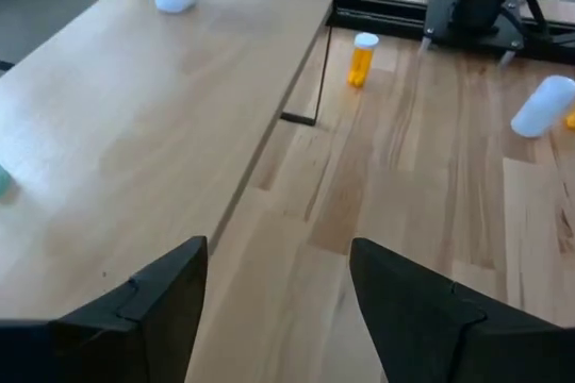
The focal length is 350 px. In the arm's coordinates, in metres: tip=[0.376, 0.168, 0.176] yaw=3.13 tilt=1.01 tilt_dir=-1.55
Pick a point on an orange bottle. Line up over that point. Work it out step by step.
Orange bottle: pixel (366, 38)
Spot straight below the gripper: (281, 372)
Offset right in the image ≈ 0.116 m
Offset up in the image ≈ 0.342 m
Image right, in the arm's axes = (cos(yaw), sin(yaw)) = (cos(3.13), sin(3.13)) = (-1.000, 0.012)
Image up, in the arm's axes = (-sin(yaw), cos(yaw)) = (-0.012, -1.000)
Move = offset right × image right + offset up × image up = 0.116 × (-1.000, 0.012) + 0.342 × (-0.012, -1.000) = (-0.120, -0.341) m
New position = tip + move = (0.376, 0.168) + (-0.120, -0.341) = (0.256, -0.173) m
Distance to move = √((-0.120)² + (-0.341)²) = 0.361 m
Lined up before the move (within 0.02 m)? 0.361 ≥ 0.02, so no
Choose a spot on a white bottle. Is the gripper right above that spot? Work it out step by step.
White bottle: pixel (548, 101)
Spot straight below the gripper: (281, 372)
Offset right in the image ≈ 0.284 m
Offset up in the image ≈ 0.238 m
Image right, in the arm's axes = (cos(yaw), sin(yaw)) = (cos(3.13), sin(3.13)) = (-1.000, 0.012)
Image up, in the arm's axes = (-sin(yaw), cos(yaw)) = (-0.012, -1.000)
Move = offset right × image right + offset up × image up = 0.284 × (-1.000, 0.012) + 0.238 × (-0.012, -1.000) = (-0.287, -0.235) m
New position = tip + move = (0.376, 0.168) + (-0.287, -0.235) = (0.089, -0.067) m
Distance to move = √((-0.287)² + (-0.235)²) = 0.371 m
Lined up (within 0.02 m)? 0.371 ≥ 0.02, so no
